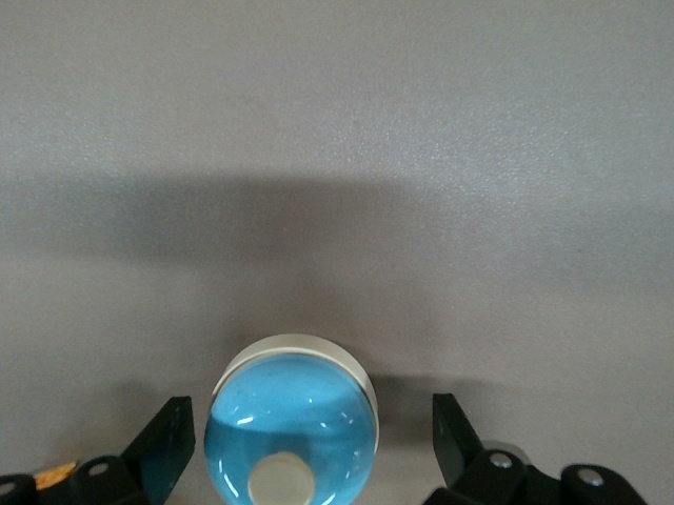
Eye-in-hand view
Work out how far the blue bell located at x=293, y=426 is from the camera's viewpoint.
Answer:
The blue bell located at x=293, y=426 sits 12.3 cm from the camera.
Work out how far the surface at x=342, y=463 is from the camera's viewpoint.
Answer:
The surface at x=342, y=463 sits 12.5 cm from the camera.
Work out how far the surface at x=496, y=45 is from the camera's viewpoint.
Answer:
The surface at x=496, y=45 sits 13.5 cm from the camera.
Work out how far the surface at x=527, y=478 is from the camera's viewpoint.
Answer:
The surface at x=527, y=478 sits 9.9 cm from the camera.
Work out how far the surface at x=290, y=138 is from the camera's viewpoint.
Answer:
The surface at x=290, y=138 sits 14.3 cm from the camera.
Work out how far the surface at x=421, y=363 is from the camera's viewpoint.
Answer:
The surface at x=421, y=363 sits 15.4 cm from the camera.
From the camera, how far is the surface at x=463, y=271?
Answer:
The scene depth at the surface at x=463, y=271 is 14.8 cm.
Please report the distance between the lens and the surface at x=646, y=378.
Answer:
From the viewpoint of this photo, the surface at x=646, y=378 is 15.1 cm away.
